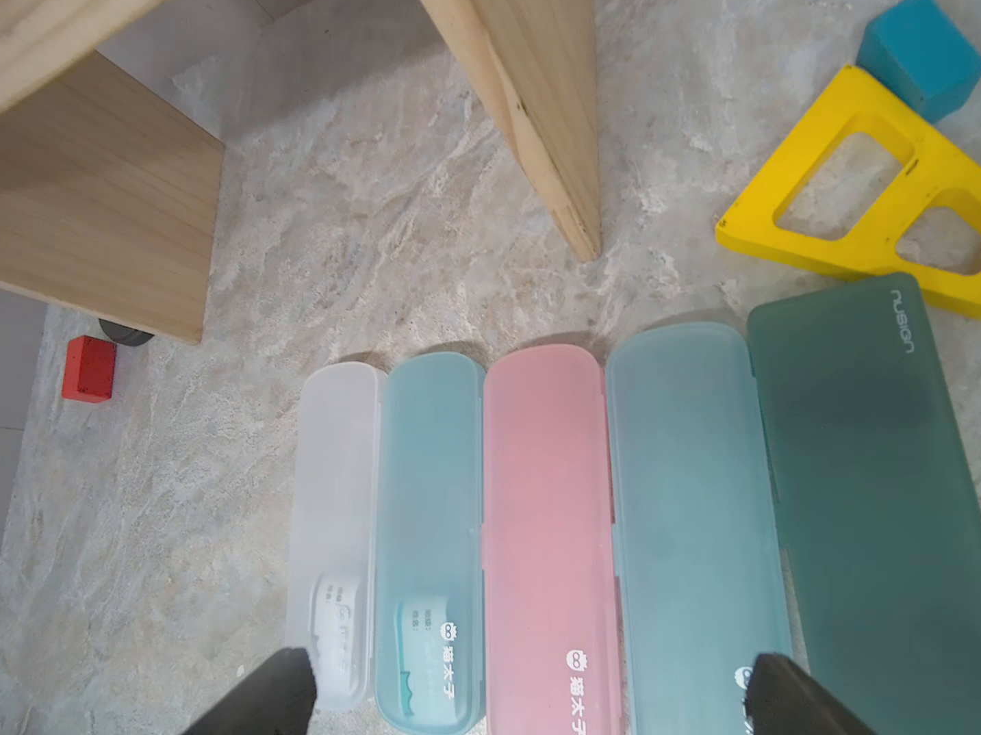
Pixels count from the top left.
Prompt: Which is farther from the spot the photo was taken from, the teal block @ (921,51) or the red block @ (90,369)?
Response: The red block.

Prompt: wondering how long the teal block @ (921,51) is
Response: 2.2 inches.

